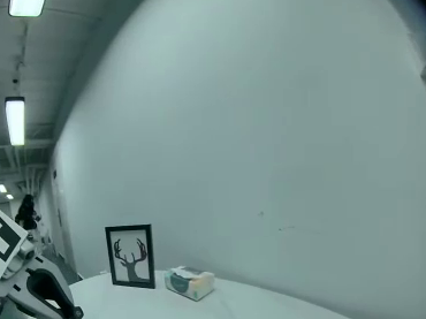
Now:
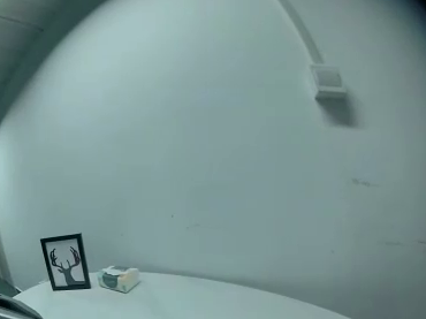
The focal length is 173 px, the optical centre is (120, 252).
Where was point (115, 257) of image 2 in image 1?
[189, 257]
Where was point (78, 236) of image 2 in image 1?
[147, 228]
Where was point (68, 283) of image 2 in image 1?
[130, 279]
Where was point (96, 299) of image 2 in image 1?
[158, 302]
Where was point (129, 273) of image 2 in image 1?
[203, 278]
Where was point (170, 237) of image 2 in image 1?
[255, 239]
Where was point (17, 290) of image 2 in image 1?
[79, 277]
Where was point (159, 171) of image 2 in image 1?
[246, 157]
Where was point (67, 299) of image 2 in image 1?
[126, 297]
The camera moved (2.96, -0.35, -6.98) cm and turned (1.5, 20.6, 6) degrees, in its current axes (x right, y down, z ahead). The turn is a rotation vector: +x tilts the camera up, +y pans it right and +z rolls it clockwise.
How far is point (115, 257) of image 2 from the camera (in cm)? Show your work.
In image 1: (189, 257)
Lens distortion: small
With the camera's turn undone = (189, 257) rotated by (-1.5, -20.6, -6) degrees = (124, 257)
Parallax in x = 124 - 115 = 9 px, too small to triangulate
Depth ~ 82.8 cm
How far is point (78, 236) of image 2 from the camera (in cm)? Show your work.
In image 1: (147, 228)
Lens distortion: small
With the camera's turn undone = (147, 228) rotated by (-1.5, -20.6, -6) degrees = (82, 233)
Parallax in x = 82 - 78 = 4 px, too small to triangulate
Depth ~ 56.8 cm
